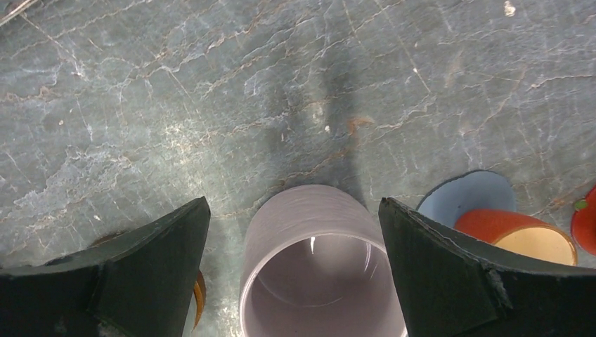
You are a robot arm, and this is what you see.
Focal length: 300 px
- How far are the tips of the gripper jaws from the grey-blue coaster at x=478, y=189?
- about 16.9 cm
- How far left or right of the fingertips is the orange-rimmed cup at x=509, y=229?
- right by 13.4 cm
